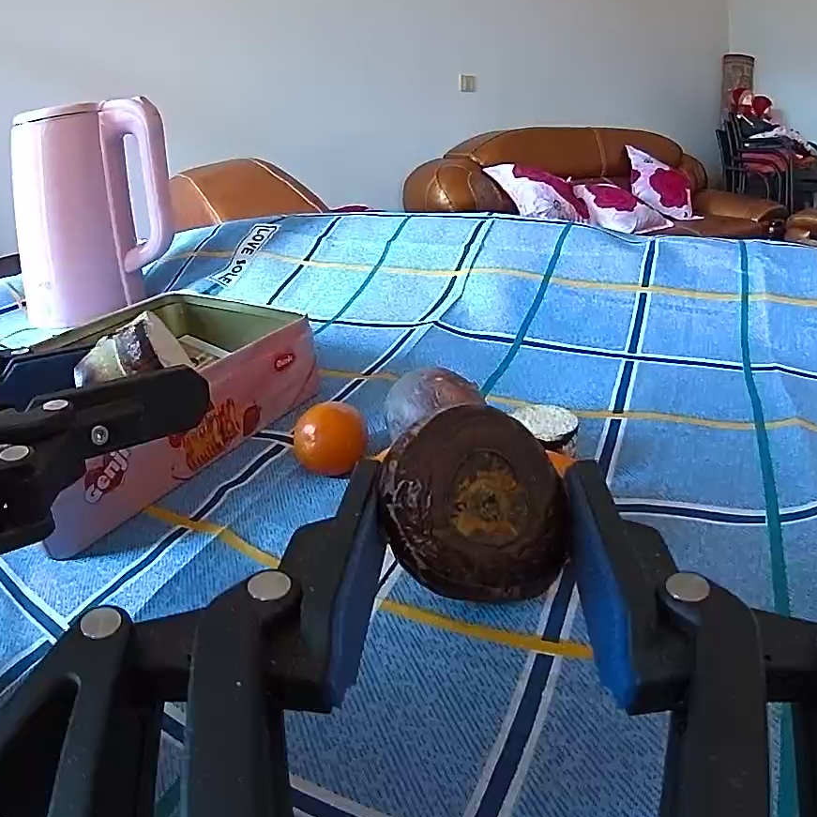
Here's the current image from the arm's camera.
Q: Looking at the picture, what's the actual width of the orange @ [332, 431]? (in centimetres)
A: 3.4 centimetres
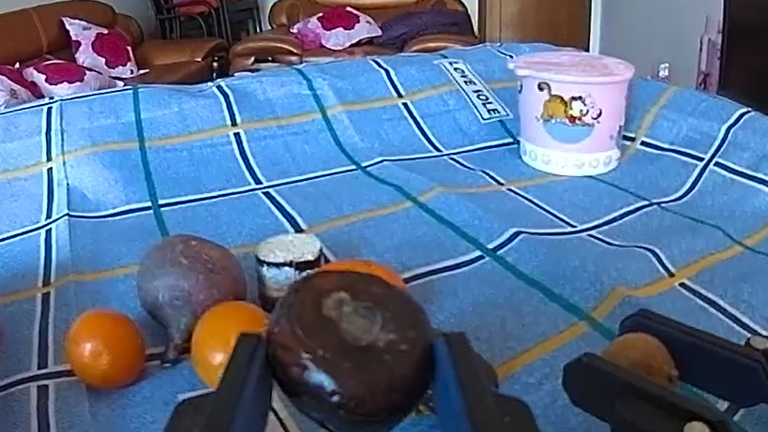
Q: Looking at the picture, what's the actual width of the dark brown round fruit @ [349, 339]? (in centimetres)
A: 3.5 centimetres
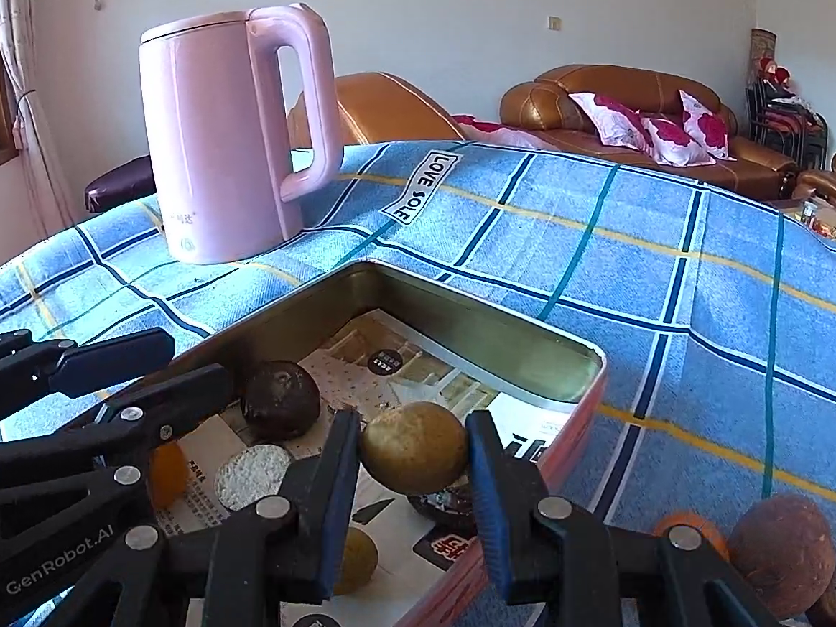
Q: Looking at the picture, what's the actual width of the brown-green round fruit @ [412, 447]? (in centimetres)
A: 2.7 centimetres
